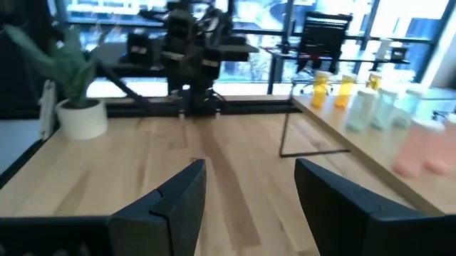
what's the forward distance to the white cap @ x=434, y=126 from the fingertips along the tool axis
1) 11.8 cm
2) 2.5 cm
3) 5.5 cm
Answer: 1
Looking at this frame, how far are the fingertips from the bottle @ x=349, y=78?
1) 24.5 cm
2) 37.0 cm
Answer: 2
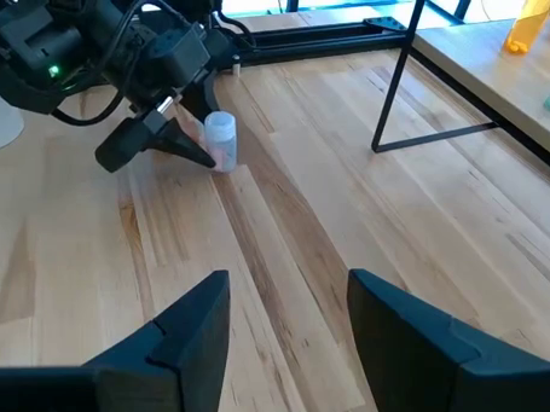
what's the forward distance to the bottle @ x=533, y=28 from the fingertips along the tool axis
1) 47.7 cm
2) 17.2 cm
3) 79.3 cm
4) 28.7 cm
Answer: 4
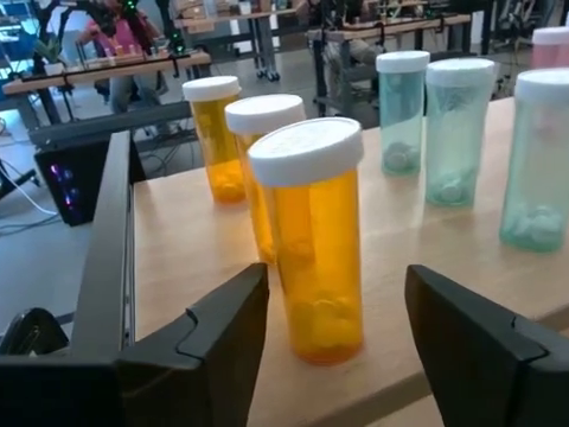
what's the forward distance to the bottle @ x=561, y=94 from the fingertips along the tool axis
Answer: 2.9 cm
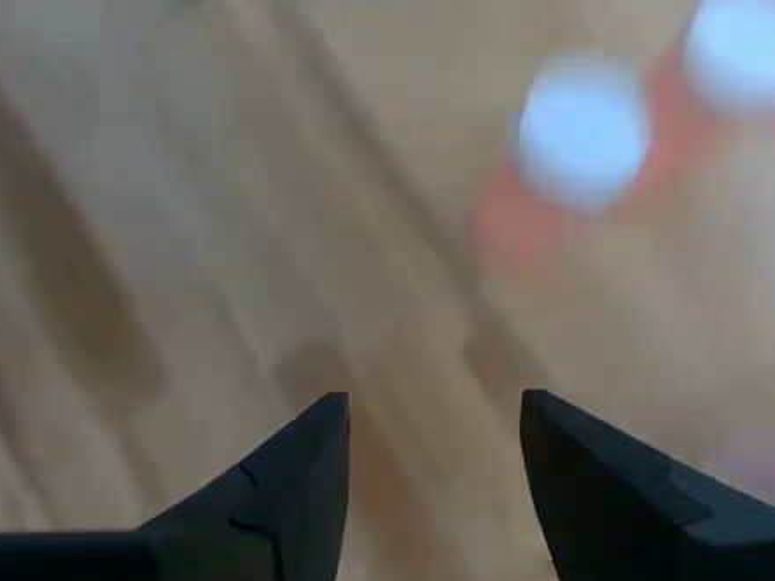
what's the forward distance to the white cap @ x=747, y=51 from the fingertips along the tool axis
1) 7.6 cm
2) 19.8 cm
3) 12.3 cm
Answer: 3
